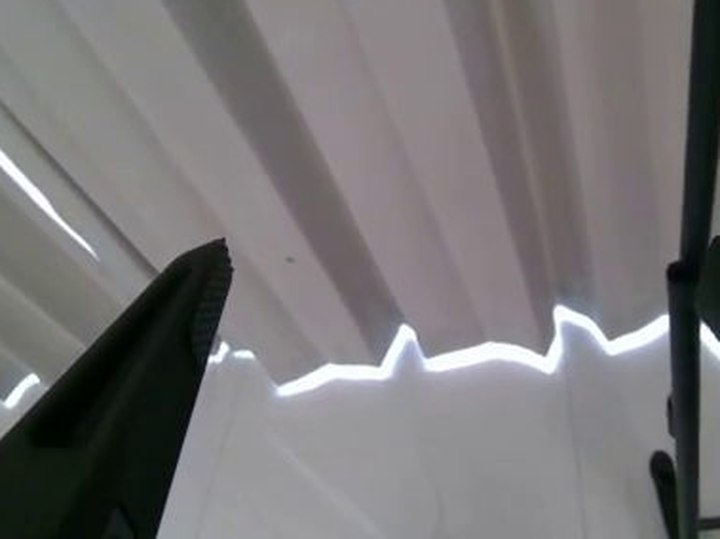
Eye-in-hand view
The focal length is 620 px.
### Along the viewing direction, how far away is point column 373, row 325?
(A) 73.3 centimetres
(B) 124.6 centimetres
(B)

### What is the depth value of point column 168, row 50?
(A) 81.9 centimetres
(B) 45.3 centimetres
(A)

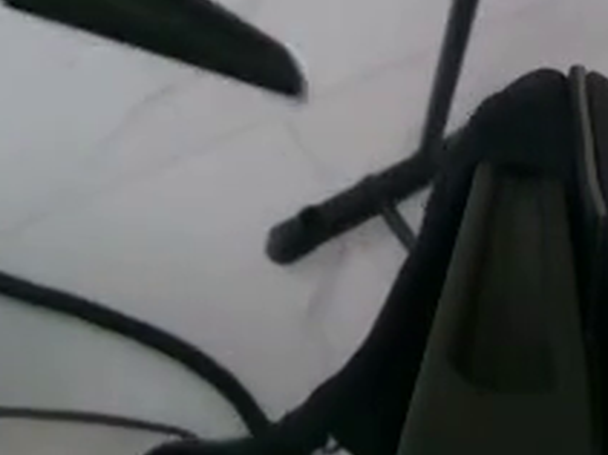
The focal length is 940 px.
### Along the viewing direction, how far away is point column 401, row 93?
(A) 110.8 centimetres
(B) 47.6 centimetres
(C) 72.6 centimetres
(A)

### What is the depth value of point column 329, row 168?
(A) 107.1 centimetres
(B) 31.5 centimetres
(C) 58.1 centimetres
(A)

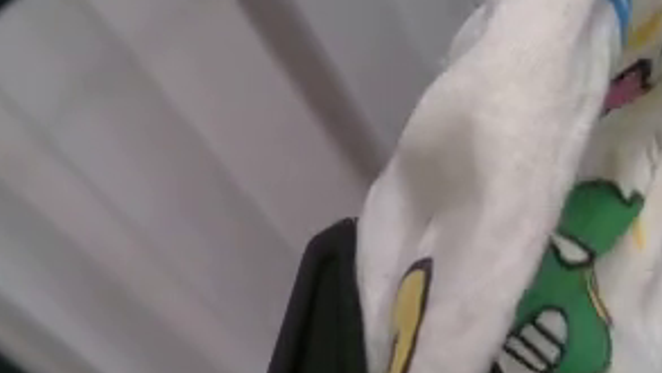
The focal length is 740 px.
### Along the viewing direction, how far away is point column 44, row 28?
(A) 51.9 centimetres
(B) 83.4 centimetres
(C) 32.3 centimetres
(D) 20.1 centimetres
(B)

### What is the depth value of point column 129, row 342?
(A) 225.2 centimetres
(B) 485.4 centimetres
(C) 104.5 centimetres
(D) 48.5 centimetres
(C)

